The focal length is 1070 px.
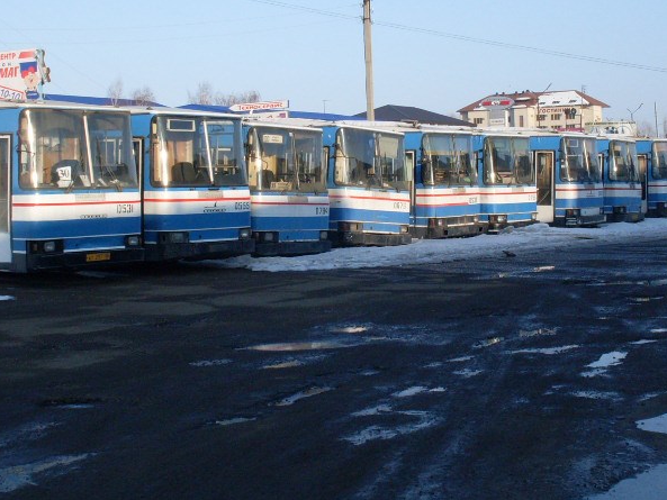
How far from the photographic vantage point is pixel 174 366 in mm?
10461

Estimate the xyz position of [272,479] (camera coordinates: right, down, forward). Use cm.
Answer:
(-36, 137, 646)

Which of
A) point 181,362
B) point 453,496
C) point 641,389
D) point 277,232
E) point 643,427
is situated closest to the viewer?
point 453,496

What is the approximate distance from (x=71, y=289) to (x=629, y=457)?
13.2m

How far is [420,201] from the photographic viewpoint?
31.3 meters

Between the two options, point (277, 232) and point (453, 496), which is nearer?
point (453, 496)

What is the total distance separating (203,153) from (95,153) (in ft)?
8.83

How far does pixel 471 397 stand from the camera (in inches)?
348

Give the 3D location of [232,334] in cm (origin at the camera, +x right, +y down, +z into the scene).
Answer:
(-118, 98, 1260)

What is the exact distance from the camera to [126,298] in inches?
662

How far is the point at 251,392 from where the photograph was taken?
29.9 ft

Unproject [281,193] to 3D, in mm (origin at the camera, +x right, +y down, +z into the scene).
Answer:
(-1153, -1258, 23986)

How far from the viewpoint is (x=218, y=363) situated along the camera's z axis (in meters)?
10.6

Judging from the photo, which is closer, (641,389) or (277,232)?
(641,389)

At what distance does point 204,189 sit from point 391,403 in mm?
12873

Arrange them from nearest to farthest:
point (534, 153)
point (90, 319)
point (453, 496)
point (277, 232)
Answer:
1. point (453, 496)
2. point (90, 319)
3. point (277, 232)
4. point (534, 153)

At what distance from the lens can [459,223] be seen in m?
32.5

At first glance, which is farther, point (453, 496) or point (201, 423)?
point (201, 423)

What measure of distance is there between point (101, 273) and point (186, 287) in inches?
149

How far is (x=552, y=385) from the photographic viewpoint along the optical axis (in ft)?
30.4

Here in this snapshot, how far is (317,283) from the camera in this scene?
1868 cm

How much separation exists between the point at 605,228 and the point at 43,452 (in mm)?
33070

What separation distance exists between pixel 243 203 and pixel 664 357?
12292 millimetres
